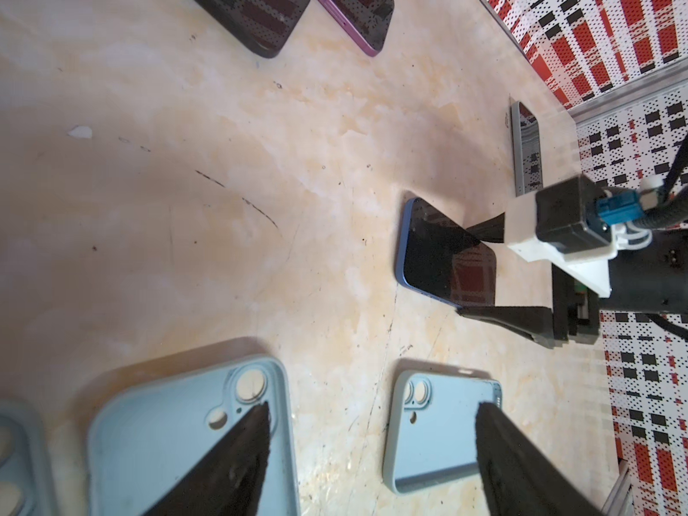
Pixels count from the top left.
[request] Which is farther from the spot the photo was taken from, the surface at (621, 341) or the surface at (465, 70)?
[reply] surface at (621, 341)
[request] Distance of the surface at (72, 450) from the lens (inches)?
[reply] 4.6
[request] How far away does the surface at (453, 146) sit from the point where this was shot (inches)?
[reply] 11.6
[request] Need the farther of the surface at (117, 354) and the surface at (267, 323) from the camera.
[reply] surface at (267, 323)
